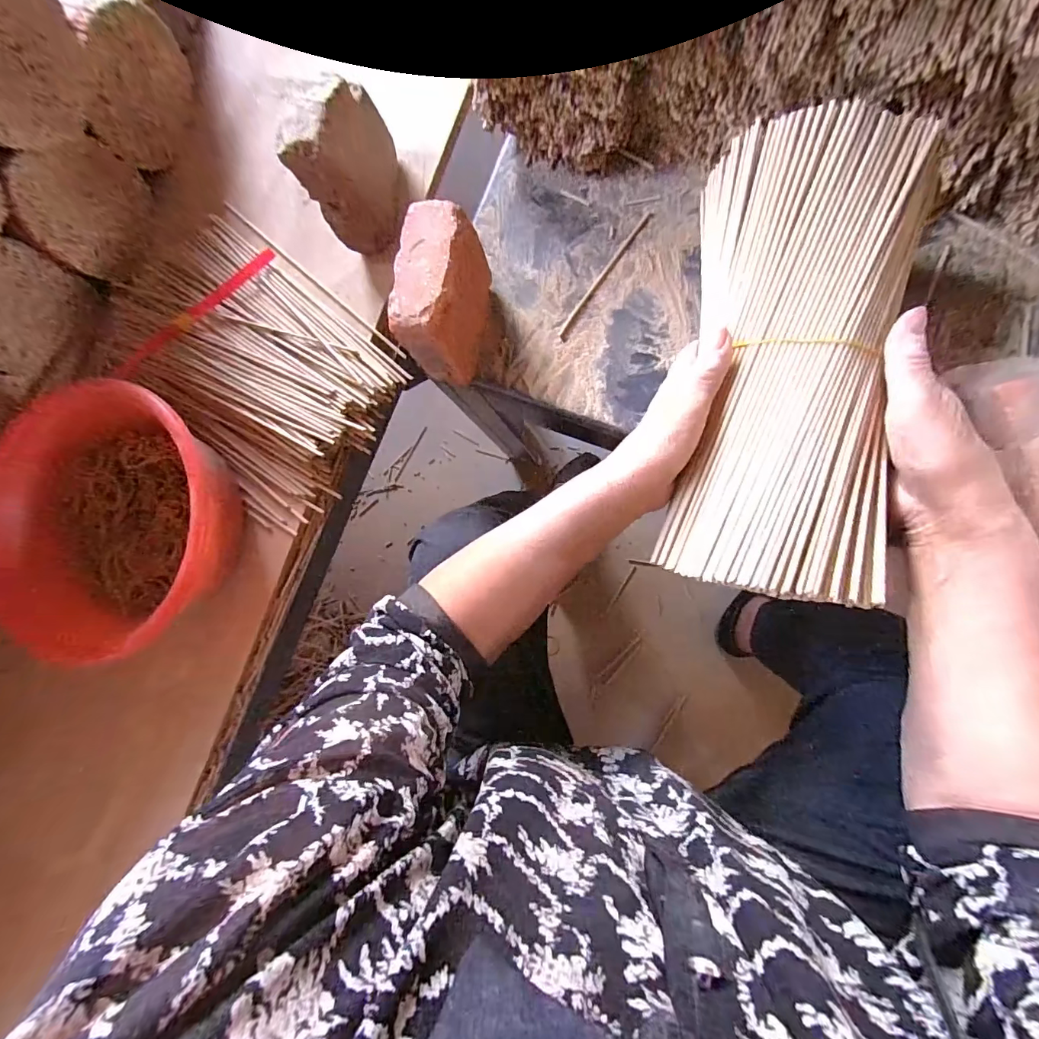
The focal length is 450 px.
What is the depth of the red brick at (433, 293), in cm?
42.6
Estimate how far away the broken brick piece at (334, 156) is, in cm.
44.2
